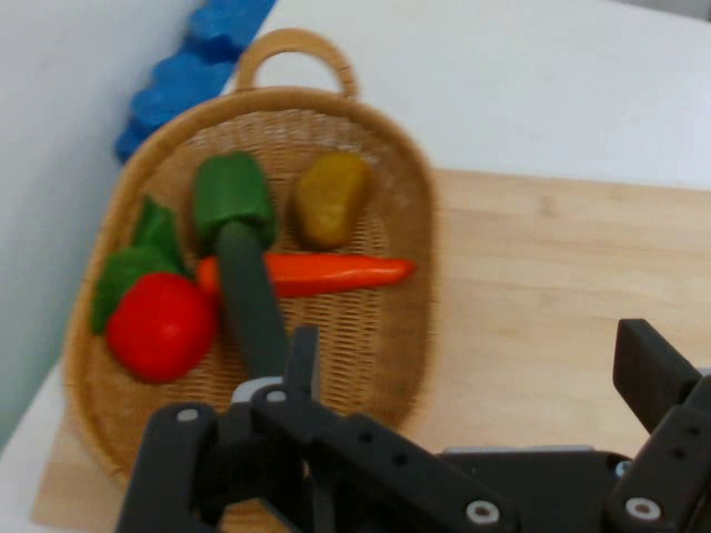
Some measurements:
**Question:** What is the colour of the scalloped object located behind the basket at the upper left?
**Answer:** The scalloped object is blue.

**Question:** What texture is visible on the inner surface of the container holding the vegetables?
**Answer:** A woven, wicker-like texture

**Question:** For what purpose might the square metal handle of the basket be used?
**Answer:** The visible handle of the basket is not square or metal; it is a rounded, woven-looking loop of a tan colour.

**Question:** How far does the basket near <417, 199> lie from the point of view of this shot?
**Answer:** 568 mm

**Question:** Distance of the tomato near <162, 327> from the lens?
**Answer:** 484 mm

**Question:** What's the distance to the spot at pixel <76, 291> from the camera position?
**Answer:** 628 mm

